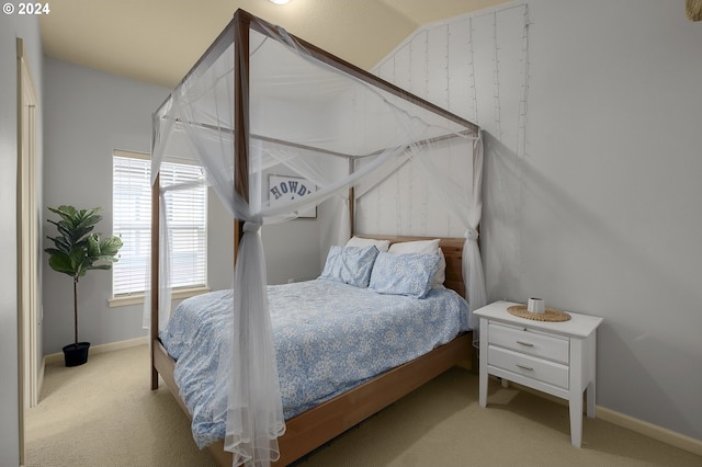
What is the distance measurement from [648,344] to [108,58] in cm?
482

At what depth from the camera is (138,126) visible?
340cm

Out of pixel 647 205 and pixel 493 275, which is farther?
pixel 493 275

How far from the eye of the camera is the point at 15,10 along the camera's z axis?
1.61 m

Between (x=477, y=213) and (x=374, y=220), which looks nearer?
(x=477, y=213)

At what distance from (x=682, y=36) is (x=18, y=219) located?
12.5 ft

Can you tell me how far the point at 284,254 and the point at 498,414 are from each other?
2914 mm

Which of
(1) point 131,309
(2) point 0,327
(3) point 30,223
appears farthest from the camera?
(1) point 131,309

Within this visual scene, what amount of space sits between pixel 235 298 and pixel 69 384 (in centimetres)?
234

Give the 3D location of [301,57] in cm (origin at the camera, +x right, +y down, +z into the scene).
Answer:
(-26, -91, 170)

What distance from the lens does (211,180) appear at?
1.50 meters

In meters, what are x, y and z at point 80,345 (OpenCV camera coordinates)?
(-2.48, 1.03, 3.02)

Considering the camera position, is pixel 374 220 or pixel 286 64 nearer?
pixel 286 64

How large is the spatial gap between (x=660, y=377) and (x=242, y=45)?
10.0ft

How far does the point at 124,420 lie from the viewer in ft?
7.18

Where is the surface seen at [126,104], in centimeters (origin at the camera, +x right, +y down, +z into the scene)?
(-228, -131, 334)

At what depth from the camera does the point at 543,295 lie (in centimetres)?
260

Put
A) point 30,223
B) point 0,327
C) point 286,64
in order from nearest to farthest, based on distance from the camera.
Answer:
point 0,327
point 286,64
point 30,223

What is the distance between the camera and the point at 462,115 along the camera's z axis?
3.04m

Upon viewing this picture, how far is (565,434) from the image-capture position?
6.88 feet

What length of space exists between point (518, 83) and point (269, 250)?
317 cm

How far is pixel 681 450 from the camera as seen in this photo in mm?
1972

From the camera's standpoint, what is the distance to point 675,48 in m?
2.00
